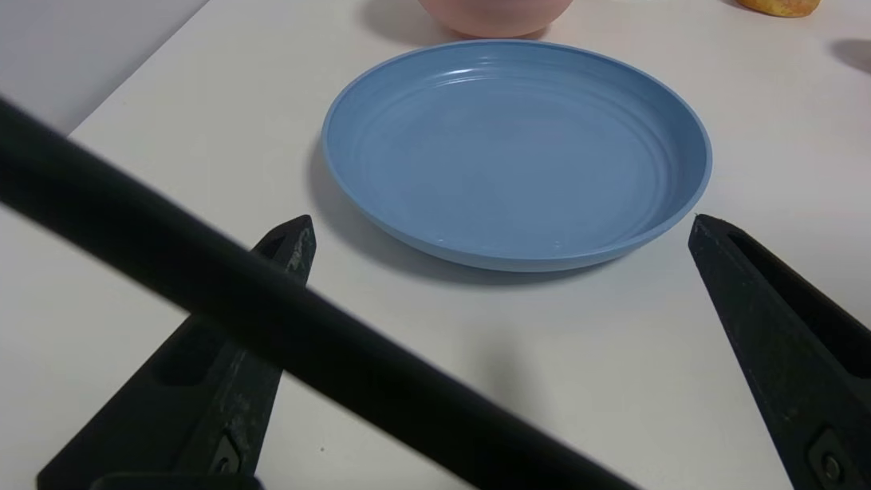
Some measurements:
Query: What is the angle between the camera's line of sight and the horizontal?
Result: 46 deg
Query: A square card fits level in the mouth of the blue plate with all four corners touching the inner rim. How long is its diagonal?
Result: 19.2 cm
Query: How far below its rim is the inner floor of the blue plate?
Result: 2.1 cm
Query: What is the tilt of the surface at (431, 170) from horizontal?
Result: 2 deg
